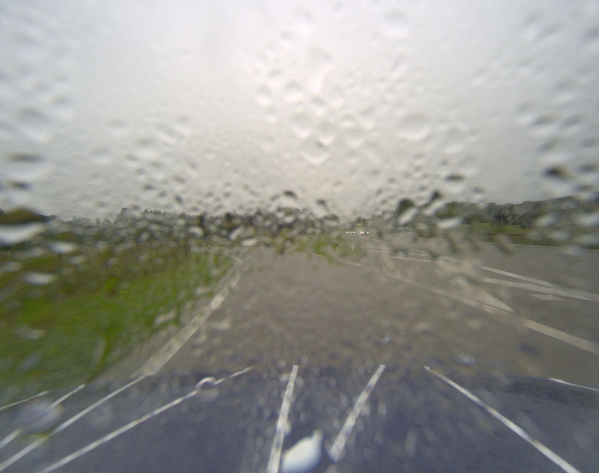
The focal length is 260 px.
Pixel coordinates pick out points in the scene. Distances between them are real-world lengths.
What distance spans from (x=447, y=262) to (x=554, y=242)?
33.4ft

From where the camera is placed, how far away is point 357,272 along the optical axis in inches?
397

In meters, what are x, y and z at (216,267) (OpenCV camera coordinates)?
(-4.57, 1.66, 13.87)

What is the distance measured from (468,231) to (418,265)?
2247 cm

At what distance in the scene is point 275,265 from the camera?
1390cm

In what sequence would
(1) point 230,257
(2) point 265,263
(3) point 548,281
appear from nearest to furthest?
(3) point 548,281 → (2) point 265,263 → (1) point 230,257

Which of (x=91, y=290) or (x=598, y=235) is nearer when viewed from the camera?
(x=91, y=290)

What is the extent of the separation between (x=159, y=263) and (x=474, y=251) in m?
17.5

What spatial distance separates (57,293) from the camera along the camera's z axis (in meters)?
6.87

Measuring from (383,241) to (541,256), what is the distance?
20.3m

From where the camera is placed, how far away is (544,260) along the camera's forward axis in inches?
427

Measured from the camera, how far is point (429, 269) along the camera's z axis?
32.5 ft

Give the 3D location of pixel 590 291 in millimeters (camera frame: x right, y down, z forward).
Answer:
(6628, 1250, 5945)

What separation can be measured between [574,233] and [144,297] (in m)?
22.4

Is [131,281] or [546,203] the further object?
[546,203]

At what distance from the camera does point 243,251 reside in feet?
91.8

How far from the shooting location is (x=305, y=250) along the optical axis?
73.3 ft

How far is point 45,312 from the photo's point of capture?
620cm

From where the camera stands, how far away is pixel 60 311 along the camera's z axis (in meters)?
6.31

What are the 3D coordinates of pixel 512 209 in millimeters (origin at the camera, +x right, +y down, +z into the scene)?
(27312, -3512, 33401)

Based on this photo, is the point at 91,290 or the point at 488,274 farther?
the point at 488,274

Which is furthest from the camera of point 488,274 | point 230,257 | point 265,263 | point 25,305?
point 230,257

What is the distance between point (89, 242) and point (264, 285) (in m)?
5.69
